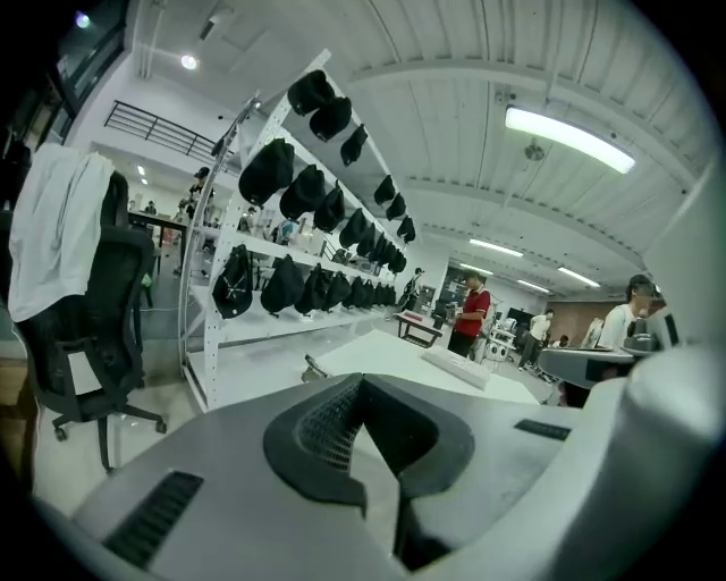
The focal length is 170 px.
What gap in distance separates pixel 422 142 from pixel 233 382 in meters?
3.084

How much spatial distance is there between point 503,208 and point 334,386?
10.605ft

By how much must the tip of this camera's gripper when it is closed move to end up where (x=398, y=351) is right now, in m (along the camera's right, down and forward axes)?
(0.144, 0.188, 0.559)

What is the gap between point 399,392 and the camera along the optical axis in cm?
8.4

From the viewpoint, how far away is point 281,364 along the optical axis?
3.951ft

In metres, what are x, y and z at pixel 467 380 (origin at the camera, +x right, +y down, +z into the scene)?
(0.387, 0.323, 0.523)

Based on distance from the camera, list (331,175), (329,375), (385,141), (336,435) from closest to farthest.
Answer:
1. (336,435)
2. (329,375)
3. (331,175)
4. (385,141)

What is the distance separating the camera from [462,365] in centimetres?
57.4

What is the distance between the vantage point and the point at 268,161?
410 millimetres

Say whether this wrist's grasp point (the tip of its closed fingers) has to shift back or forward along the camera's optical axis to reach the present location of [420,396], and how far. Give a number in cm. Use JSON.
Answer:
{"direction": "back", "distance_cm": 3.3}

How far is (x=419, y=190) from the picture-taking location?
8.544ft

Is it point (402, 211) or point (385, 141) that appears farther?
point (385, 141)

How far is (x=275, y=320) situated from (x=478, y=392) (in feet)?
2.947

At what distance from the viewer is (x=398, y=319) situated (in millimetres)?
2208

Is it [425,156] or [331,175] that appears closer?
[331,175]

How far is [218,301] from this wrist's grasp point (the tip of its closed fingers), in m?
0.566

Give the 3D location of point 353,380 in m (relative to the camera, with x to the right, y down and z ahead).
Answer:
(-0.005, 0.054, 0.098)

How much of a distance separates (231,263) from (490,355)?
507.7cm

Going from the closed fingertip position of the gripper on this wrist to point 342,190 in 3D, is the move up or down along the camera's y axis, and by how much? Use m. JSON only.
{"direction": "up", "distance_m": 0.585}

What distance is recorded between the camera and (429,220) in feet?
13.589

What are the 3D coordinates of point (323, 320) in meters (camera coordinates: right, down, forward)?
(-0.231, 0.176, 1.034)

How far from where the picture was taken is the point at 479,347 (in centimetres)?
185.7

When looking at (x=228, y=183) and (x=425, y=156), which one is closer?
(x=425, y=156)

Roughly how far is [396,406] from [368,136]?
115.9cm

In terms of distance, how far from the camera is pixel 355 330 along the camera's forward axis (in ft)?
8.565

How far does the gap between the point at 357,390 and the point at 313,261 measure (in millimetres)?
794

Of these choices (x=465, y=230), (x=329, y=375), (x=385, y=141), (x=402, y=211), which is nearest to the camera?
(x=329, y=375)
